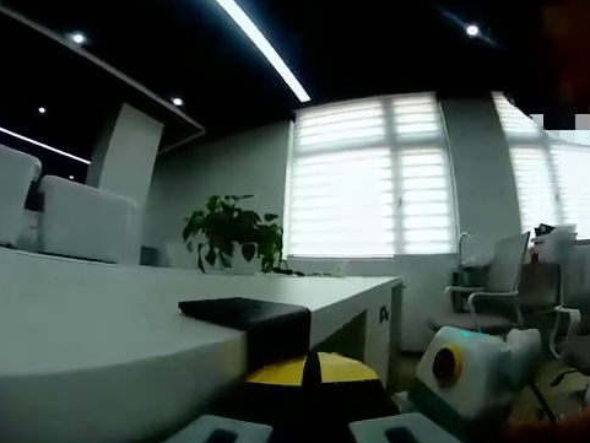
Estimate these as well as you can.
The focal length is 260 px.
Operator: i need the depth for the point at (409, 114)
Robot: 251 cm.
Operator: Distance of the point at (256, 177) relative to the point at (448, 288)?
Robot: 242 cm.
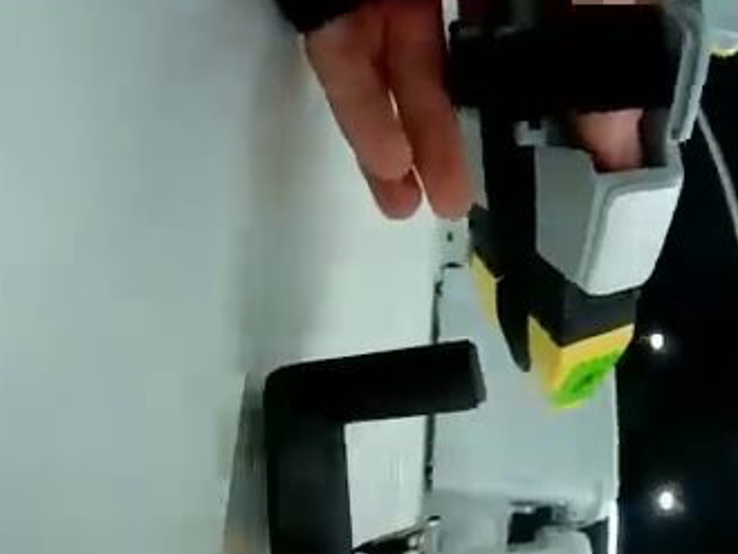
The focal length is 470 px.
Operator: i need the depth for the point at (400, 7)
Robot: 11 cm.
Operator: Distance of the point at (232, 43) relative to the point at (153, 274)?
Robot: 6 cm.
